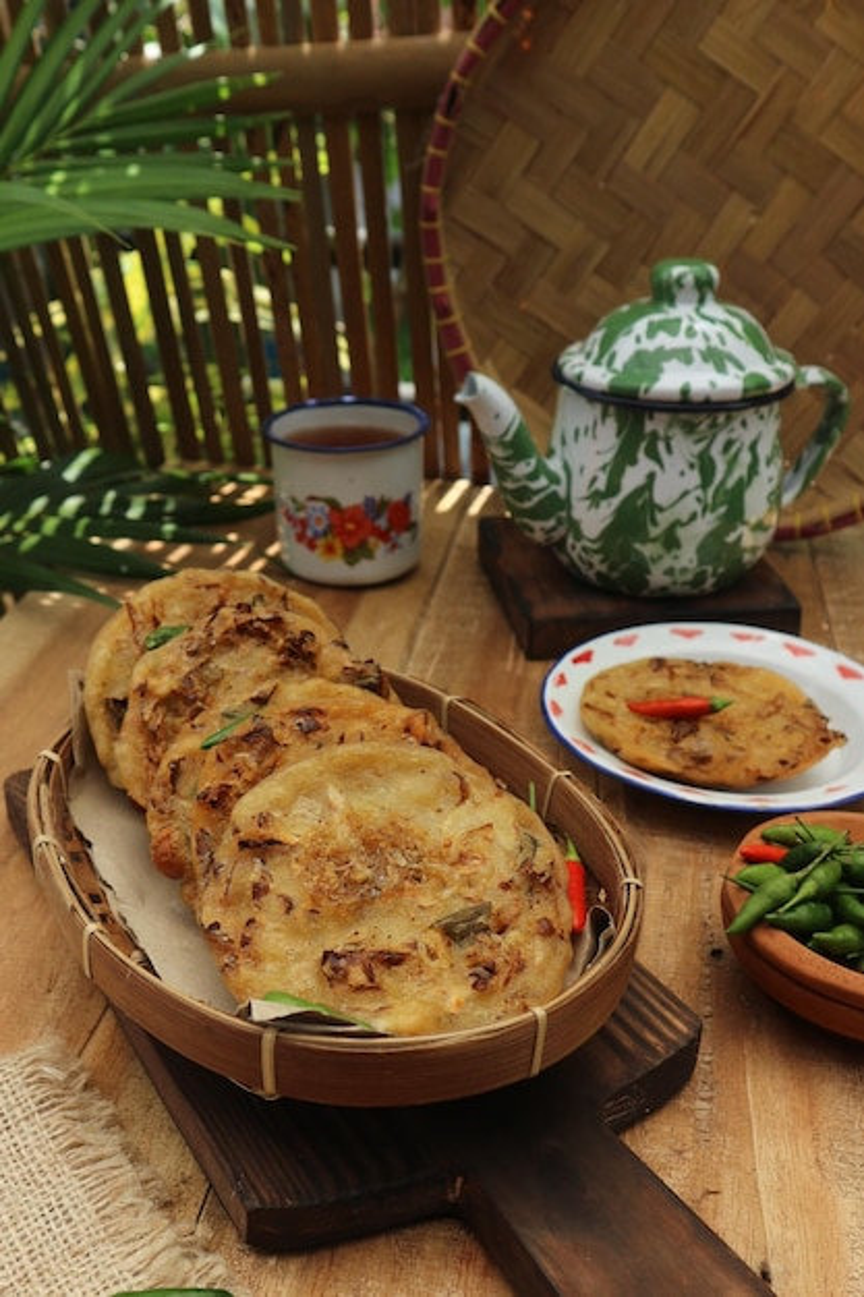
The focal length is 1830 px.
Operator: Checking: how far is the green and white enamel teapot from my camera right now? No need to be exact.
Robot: 926 mm.
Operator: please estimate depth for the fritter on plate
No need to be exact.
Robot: 813 mm.
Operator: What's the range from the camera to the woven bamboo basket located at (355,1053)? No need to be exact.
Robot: 590 mm.
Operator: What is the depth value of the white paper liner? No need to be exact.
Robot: 691 mm.
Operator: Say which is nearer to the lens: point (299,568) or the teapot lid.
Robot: The teapot lid.
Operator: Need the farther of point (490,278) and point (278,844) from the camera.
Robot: Point (490,278).
